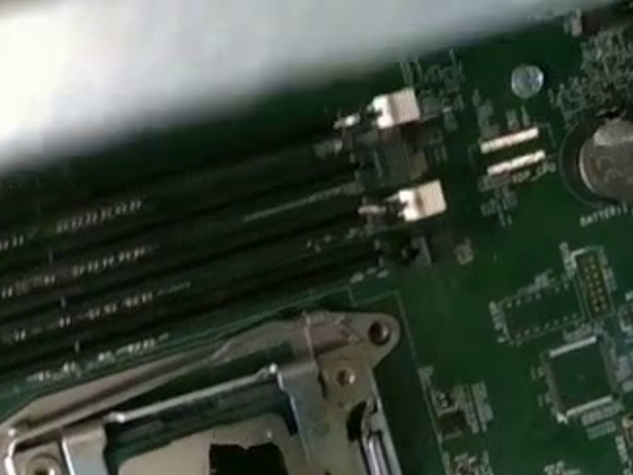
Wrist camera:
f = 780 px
The surface at column 311, row 253 is at a depth of 17.9cm.
The distance from the camera to the surface at column 200, row 192 is 17.2cm.
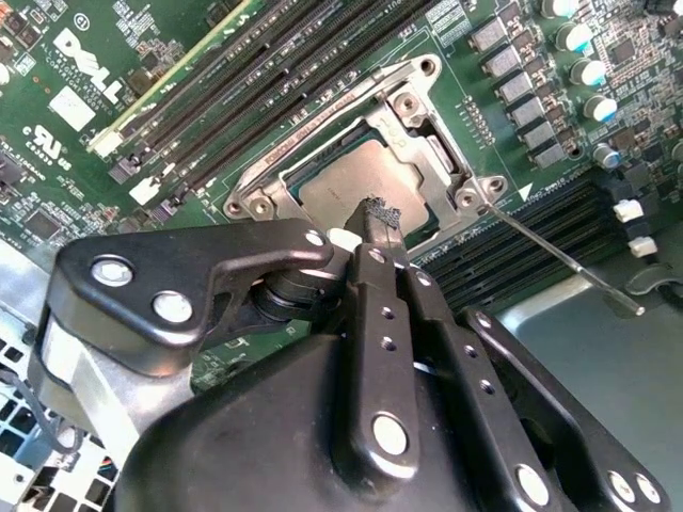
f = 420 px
The surface at column 249, row 63 is at a depth of 14.5cm.
The distance from the camera to the surface at column 36, row 121 is 15.9cm.
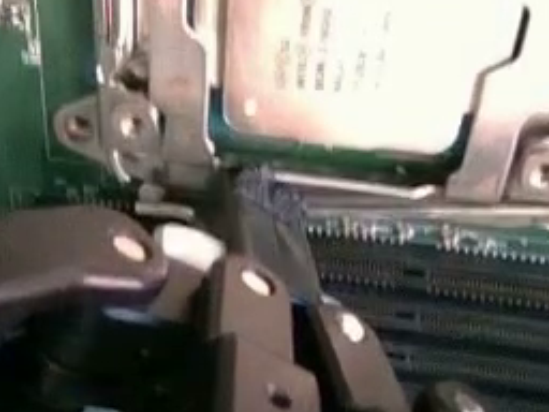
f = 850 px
The surface at column 232, row 179 is at a depth of 14.8cm.
The distance from the camera to the surface at column 470, row 33 is 13.2cm.
